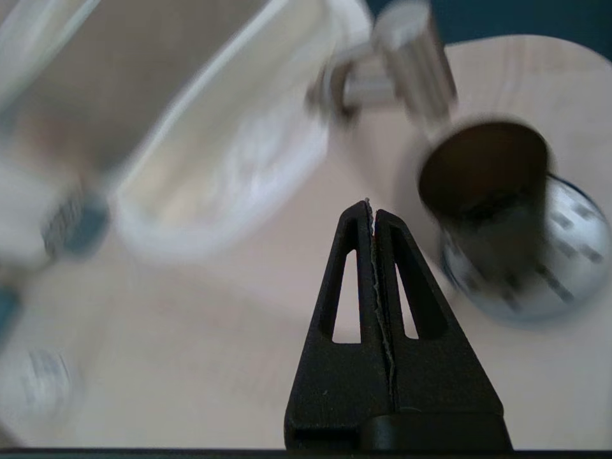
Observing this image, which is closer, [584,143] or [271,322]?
[584,143]

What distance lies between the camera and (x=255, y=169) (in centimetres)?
21.4

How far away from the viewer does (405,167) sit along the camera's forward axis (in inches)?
10.63

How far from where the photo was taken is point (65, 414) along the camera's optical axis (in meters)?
0.62

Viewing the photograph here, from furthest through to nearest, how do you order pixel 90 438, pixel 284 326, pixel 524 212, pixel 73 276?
pixel 73 276, pixel 90 438, pixel 284 326, pixel 524 212

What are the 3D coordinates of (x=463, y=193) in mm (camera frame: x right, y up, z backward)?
(95, 22, -246)

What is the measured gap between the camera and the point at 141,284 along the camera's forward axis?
2.141ft

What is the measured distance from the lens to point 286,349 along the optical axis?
448 millimetres

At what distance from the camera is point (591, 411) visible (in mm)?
277

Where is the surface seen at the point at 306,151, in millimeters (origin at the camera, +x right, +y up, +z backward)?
(0, 38, -207)

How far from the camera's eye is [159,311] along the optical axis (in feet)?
1.97

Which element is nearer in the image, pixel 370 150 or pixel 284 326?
pixel 370 150

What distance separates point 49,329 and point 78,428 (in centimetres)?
23.1

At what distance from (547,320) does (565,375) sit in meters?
0.04

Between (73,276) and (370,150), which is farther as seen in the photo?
(73,276)

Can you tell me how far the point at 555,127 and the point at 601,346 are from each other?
207 mm

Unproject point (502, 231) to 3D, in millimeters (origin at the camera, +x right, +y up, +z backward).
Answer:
(110, -1, -227)

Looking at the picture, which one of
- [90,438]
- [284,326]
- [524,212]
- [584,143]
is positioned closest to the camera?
[524,212]

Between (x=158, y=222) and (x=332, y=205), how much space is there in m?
0.10

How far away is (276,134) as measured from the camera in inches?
8.46

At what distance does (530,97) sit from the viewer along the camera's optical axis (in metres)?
0.41

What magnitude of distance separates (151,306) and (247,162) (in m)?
0.47
